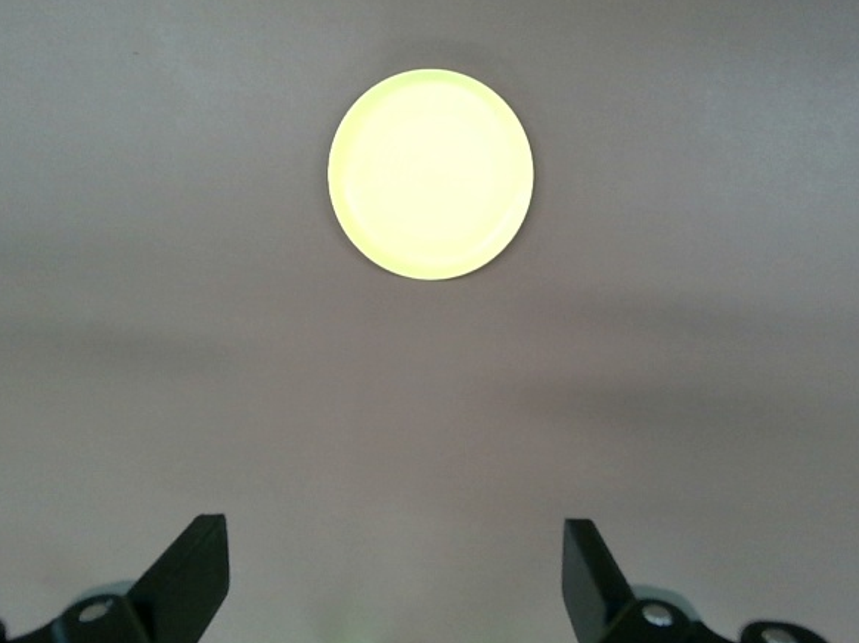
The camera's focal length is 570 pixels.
the yellow plate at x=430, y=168 forward distance from tips along the approach axis	0.379 metres
sideways and up-down fingertip shift to the yellow plate	right: 0.006 metres and up: 0.160 metres
